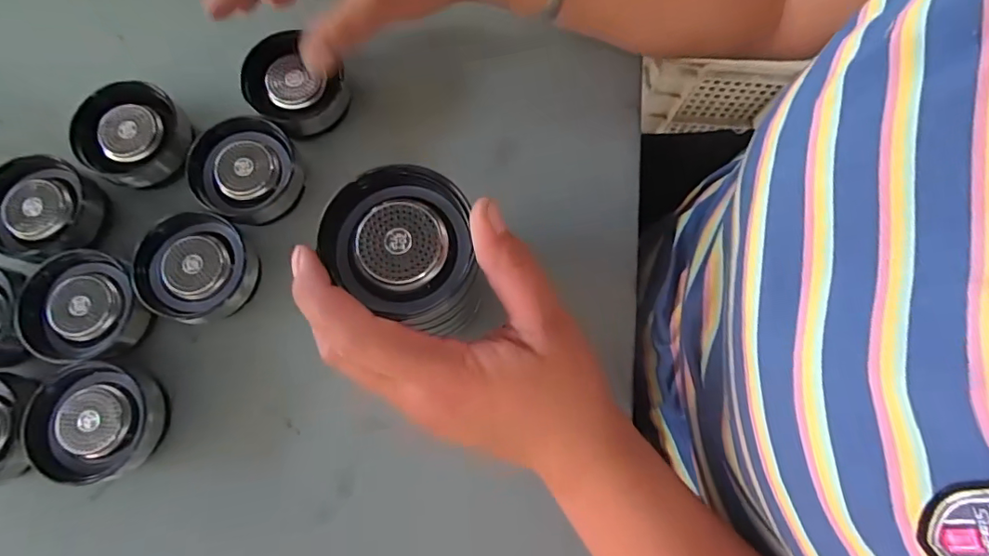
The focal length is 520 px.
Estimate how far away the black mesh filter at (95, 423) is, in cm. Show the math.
Endpoints: (22, 422), (168, 422)
Actual span ~ 8.8 cm
Span in pixels = 168 - 22 = 146 px
Distance = focal length * actual span / span in pixels = 520 * 8.8 / 146 = 31.3 cm
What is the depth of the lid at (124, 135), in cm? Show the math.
Endpoints: (68, 135), (194, 135)
Actual span ~ 8.5 cm
Span in pixels = 194 - 68 = 126 px
Distance = focal length * actual span / span in pixels = 520 * 8.5 / 126 = 35.1 cm
